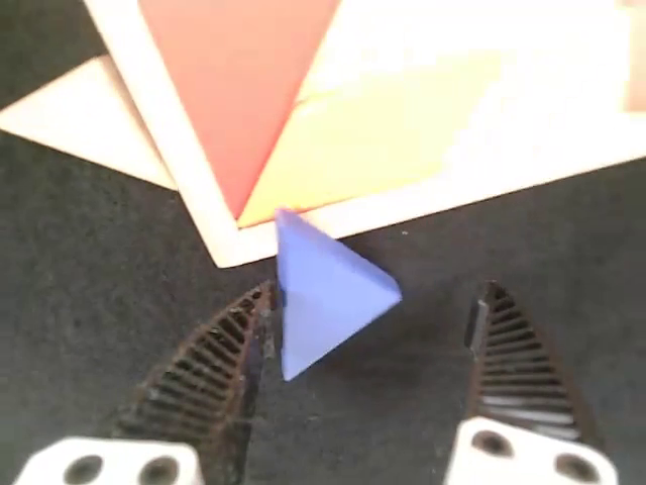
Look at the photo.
Going by depth from the camera, is the point at (99, 234) the nearer one relative to the point at (415, 420)? True or false?
=> true
which one closer to camera, the purple triangle at (325, 287) or the point at (295, 413)?
=> the purple triangle at (325, 287)
How much is the distance from the point at (614, 124) to the purple triangle at (325, 287) in centimetres?
=> about 8.1 cm
